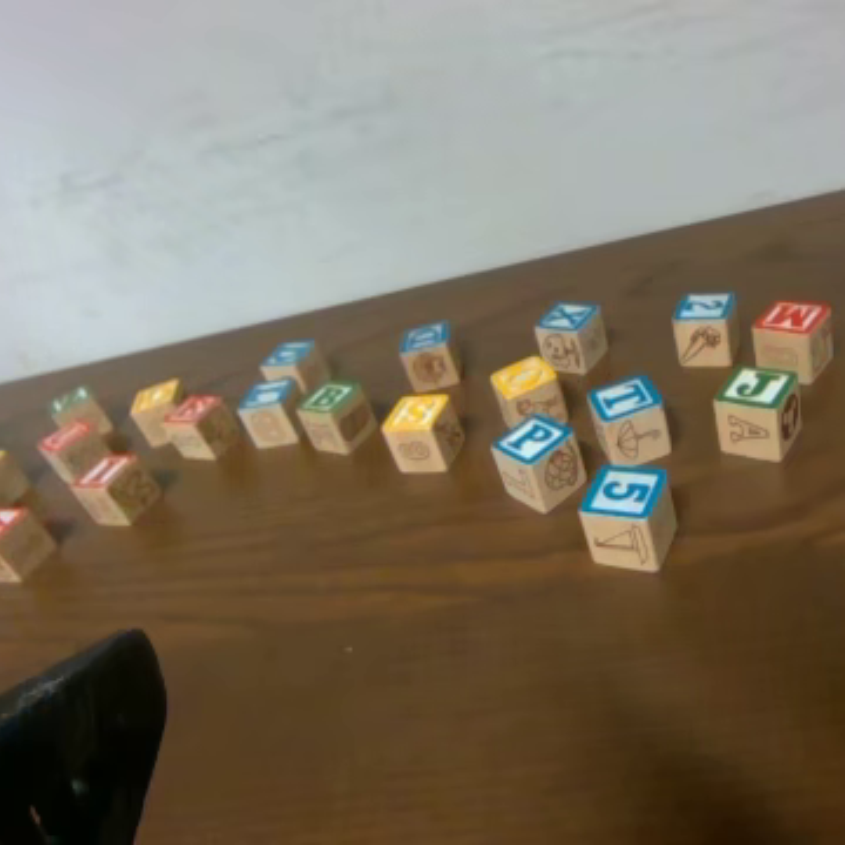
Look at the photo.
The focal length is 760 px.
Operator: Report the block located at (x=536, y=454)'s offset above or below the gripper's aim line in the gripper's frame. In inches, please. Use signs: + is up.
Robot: -3.4
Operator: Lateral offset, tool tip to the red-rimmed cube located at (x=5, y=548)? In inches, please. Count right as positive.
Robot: -11.4
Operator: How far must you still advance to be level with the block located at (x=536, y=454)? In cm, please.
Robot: 23.6
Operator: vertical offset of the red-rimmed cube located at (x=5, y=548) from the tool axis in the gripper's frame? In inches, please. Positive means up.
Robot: -6.5
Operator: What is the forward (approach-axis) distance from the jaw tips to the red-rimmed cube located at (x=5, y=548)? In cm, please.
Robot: 27.2
